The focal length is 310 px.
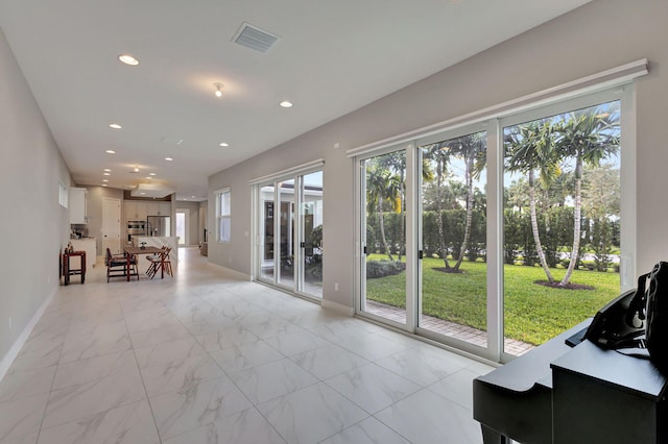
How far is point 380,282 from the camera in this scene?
13.6 ft

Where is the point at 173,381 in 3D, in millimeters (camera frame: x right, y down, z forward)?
(-1306, 1306, 2529)

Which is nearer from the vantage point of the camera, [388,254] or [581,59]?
[581,59]

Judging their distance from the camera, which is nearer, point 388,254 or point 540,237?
point 540,237

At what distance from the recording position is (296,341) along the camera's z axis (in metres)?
3.43

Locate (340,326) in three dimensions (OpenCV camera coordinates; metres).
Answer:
(0.09, 1.33, 3.92)

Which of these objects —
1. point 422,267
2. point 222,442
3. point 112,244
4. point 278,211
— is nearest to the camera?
point 222,442

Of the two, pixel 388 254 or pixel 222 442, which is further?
pixel 388 254

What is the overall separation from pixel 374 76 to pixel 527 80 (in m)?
1.48

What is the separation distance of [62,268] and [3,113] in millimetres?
5807

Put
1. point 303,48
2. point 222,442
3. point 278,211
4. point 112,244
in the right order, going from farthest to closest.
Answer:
1. point 112,244
2. point 278,211
3. point 303,48
4. point 222,442

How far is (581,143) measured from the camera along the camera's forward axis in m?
2.42

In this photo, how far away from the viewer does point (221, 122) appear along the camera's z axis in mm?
4918

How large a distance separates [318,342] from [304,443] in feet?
5.17

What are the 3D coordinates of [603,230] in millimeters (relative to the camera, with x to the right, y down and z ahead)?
(2010, 66, 2311)

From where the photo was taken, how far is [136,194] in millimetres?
12633

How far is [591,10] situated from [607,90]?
590 mm

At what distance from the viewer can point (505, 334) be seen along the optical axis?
282cm

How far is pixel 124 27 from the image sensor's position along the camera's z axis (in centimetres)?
255

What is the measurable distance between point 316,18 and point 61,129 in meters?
5.34

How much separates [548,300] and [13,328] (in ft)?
16.1

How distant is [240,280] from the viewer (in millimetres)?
7211

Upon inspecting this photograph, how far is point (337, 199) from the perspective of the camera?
465 cm
